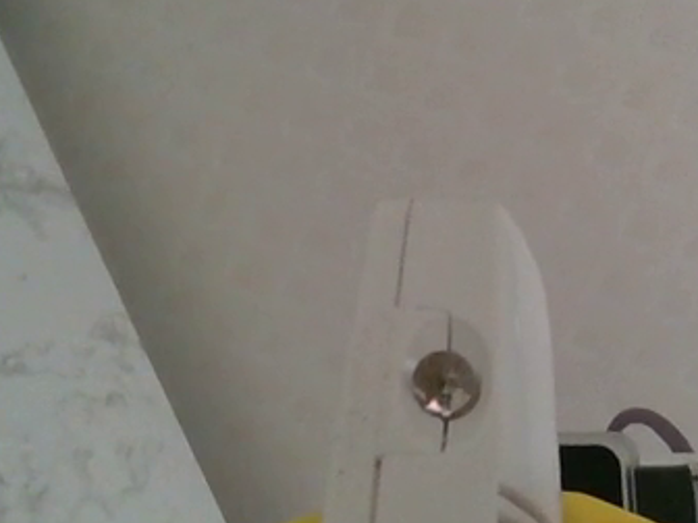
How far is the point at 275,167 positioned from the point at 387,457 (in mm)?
679

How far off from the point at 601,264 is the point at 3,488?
1.515ft

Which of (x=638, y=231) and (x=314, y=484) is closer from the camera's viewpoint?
(x=638, y=231)

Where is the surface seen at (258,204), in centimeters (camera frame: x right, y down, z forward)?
(-7.7, -5.0, 73.5)

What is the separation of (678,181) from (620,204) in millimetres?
50

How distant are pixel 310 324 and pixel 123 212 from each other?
200 mm

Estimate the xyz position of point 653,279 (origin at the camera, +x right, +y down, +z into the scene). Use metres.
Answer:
(0.253, 0.015, 0.651)

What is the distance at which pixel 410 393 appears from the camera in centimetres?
6.4

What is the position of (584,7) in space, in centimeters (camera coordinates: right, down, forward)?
(19.2, -20.7, 64.8)

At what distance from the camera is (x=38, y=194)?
658 mm

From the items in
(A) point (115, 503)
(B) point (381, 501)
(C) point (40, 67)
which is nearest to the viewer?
(B) point (381, 501)

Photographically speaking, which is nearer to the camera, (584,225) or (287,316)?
(584,225)

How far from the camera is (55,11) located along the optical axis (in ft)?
2.536

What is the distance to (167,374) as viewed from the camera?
0.768 meters

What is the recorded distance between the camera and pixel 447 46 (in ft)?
2.233

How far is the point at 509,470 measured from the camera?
0.197 feet

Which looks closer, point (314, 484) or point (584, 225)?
point (584, 225)

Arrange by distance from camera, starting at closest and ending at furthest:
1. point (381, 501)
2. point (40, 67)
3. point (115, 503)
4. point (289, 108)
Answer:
point (381, 501) < point (115, 503) < point (289, 108) < point (40, 67)

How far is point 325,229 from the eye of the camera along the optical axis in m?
0.721

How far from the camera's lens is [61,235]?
66.0 cm

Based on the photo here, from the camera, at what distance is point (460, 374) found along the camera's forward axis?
65mm

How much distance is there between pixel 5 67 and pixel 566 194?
1.519 feet

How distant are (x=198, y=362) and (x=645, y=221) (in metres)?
0.414
